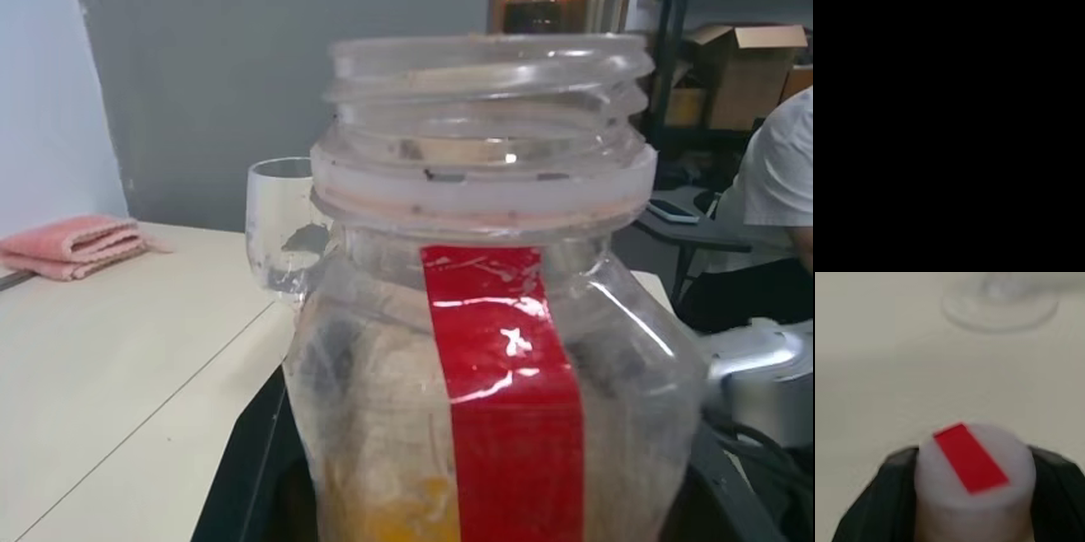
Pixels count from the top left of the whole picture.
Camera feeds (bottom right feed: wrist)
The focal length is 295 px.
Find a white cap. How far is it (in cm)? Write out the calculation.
Position in the image: (974, 486)
Edge pixels: (914, 480), (1033, 490)
Size in pixels = √((1033 - 914)² + (490 - 480)²) = 119 px
True size ≈ 3.2 cm
Distance = focal length · true size / size in pixels = 295 · 3.2 / 119 = 7.9 cm
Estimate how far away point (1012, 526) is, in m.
0.08
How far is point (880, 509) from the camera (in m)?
0.06
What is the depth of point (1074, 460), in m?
0.10
